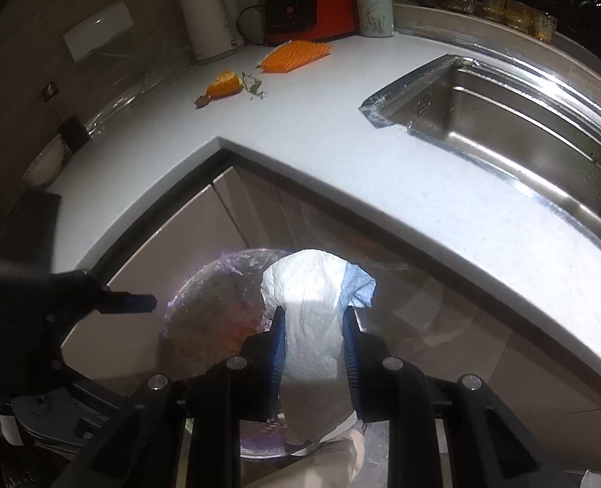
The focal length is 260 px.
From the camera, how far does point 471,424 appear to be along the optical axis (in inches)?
1.72

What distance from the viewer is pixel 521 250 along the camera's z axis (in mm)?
127

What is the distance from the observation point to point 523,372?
15.8 cm

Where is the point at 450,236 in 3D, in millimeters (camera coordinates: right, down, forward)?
(93, -5, 145)

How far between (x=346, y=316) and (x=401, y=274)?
131mm

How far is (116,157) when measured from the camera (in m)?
0.33

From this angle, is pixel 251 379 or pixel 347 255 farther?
pixel 347 255

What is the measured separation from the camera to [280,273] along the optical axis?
0.428ft

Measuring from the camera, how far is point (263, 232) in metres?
0.43

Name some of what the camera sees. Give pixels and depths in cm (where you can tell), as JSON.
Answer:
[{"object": "crumpled white paper towel", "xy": [309, 304], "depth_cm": 11.9}, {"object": "red cooker", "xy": [309, 6]}, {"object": "kettle", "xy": [210, 16]}, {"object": "white counter", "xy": [314, 139], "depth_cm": 22.4}, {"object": "orange peel", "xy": [225, 86], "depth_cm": 32.5}, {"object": "steel sink", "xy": [505, 118], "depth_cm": 37.2}]

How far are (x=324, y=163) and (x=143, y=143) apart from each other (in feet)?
0.96

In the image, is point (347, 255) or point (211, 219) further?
point (211, 219)

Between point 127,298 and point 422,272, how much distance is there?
9.49 inches

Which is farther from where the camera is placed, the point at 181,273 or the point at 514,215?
the point at 181,273

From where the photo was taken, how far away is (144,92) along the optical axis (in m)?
0.55

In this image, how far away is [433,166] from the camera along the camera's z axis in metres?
0.18

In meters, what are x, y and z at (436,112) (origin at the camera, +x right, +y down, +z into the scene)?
(0.256, -0.254, 0.405)

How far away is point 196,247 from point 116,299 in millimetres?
177
